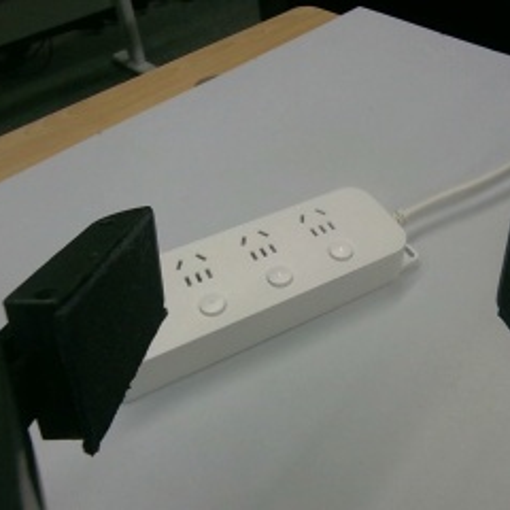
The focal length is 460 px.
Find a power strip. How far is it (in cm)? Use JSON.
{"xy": [270, 273], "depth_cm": 27.1}
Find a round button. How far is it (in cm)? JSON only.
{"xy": [213, 302], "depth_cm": 25.7}
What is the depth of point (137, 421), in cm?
24.4
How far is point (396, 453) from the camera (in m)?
0.23
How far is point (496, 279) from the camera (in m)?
0.31
